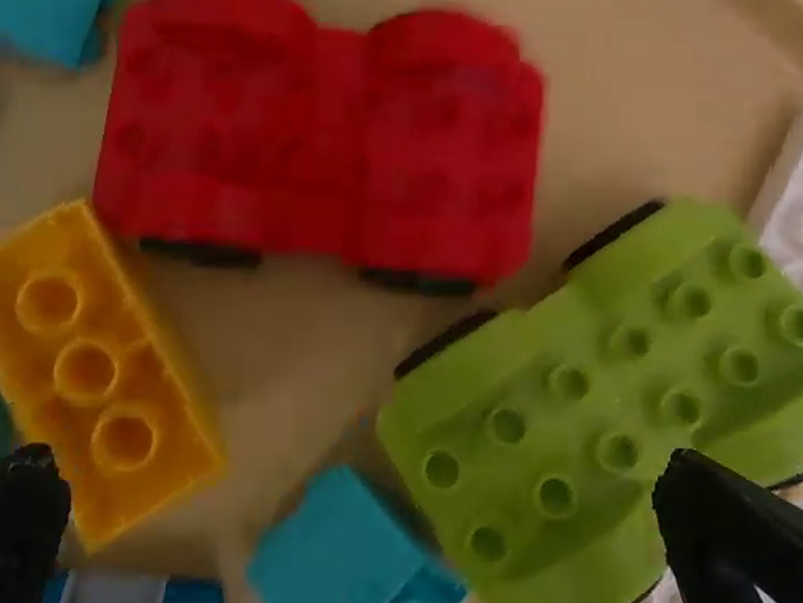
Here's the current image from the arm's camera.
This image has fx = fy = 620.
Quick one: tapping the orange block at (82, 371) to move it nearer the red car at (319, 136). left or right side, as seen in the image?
left
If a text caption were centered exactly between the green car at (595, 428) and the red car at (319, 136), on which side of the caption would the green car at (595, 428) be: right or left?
right
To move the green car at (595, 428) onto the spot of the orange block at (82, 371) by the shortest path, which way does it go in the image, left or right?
left
